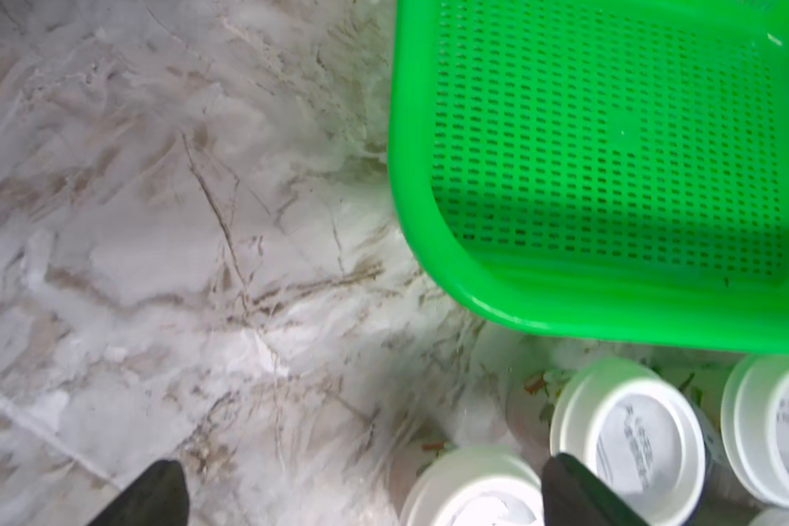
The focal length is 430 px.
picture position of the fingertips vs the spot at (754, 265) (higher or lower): lower
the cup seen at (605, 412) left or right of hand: right
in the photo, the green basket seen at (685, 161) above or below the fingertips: above
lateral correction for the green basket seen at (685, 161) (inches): 9 right
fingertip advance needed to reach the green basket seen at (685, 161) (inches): 9
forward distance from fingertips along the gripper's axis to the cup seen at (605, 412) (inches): 3
